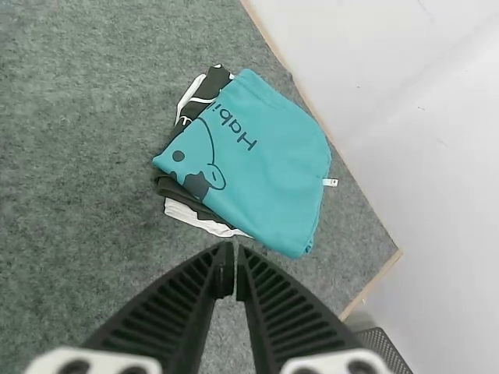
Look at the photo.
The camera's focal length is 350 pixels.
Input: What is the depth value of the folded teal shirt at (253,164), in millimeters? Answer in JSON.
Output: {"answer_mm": 320}
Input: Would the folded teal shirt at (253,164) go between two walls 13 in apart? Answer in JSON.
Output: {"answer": true}
